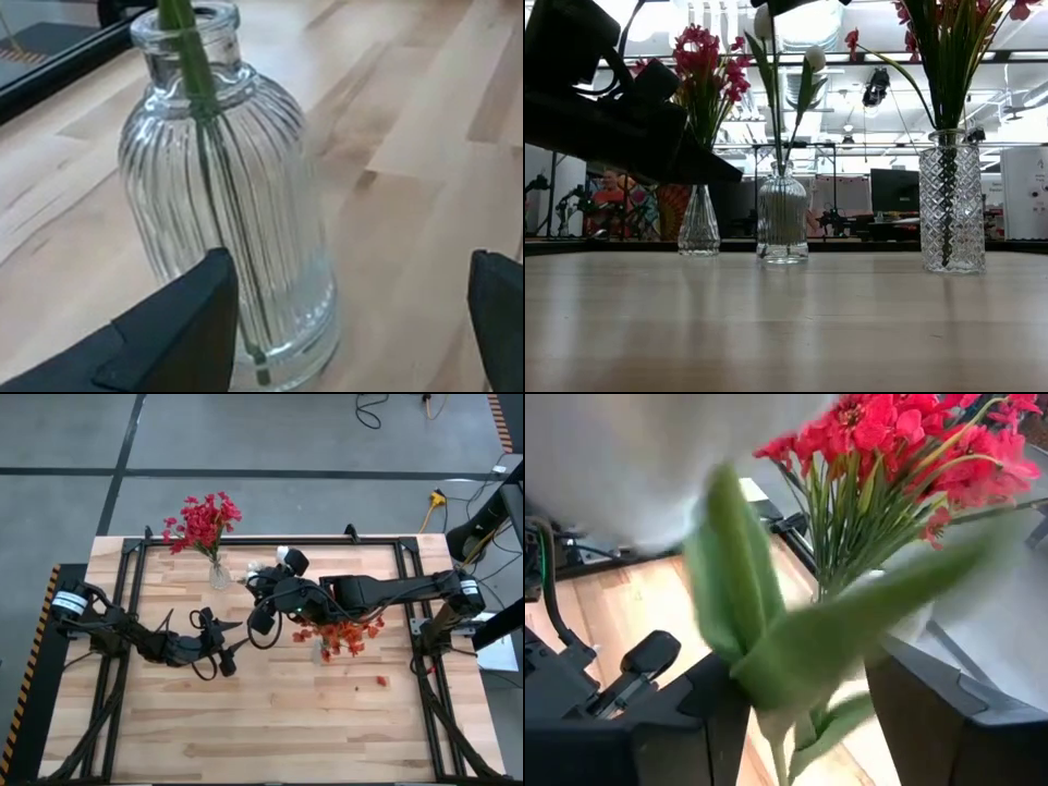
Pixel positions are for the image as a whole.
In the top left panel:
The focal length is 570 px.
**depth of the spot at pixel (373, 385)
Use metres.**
0.199 m

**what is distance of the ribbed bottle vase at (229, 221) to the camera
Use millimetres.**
176 mm

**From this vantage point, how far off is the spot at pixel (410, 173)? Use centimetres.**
29.8 cm

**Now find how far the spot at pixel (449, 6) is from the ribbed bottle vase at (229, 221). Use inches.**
16.2 in

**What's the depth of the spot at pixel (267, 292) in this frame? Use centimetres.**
18.9 cm

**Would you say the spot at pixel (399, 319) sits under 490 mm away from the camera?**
Yes

